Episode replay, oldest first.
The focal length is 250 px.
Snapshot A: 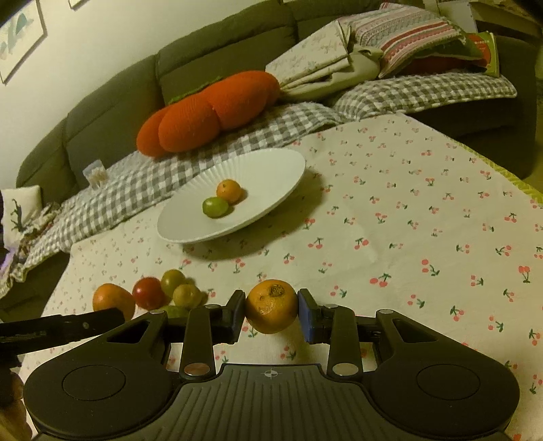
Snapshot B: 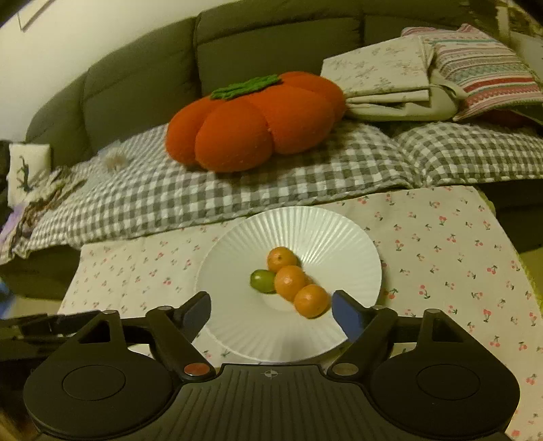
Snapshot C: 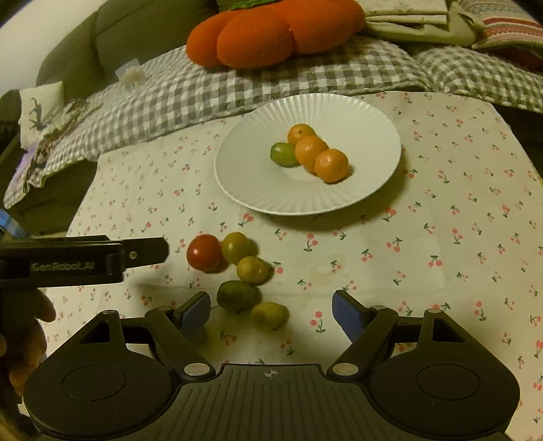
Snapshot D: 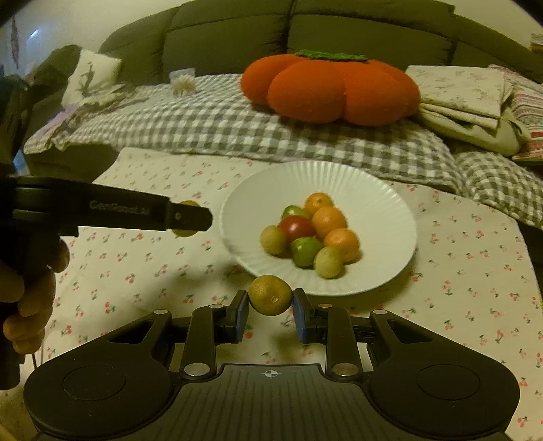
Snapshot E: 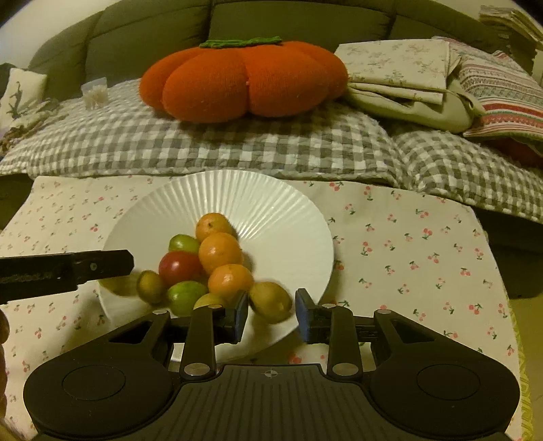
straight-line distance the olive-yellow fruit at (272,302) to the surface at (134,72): 37.7 inches
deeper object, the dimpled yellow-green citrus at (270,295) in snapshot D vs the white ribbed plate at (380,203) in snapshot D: the white ribbed plate
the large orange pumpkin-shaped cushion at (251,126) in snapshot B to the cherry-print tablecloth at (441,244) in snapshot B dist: 12.7 inches
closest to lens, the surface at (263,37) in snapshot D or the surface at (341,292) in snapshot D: the surface at (341,292) in snapshot D
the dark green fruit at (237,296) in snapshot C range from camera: 8.5 inches
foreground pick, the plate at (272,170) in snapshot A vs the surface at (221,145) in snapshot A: the plate at (272,170) in snapshot A
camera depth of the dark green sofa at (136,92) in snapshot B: 29.5 inches
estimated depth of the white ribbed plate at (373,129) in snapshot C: 10.4 inches
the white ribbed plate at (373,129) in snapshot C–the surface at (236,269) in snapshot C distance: 8.7 inches
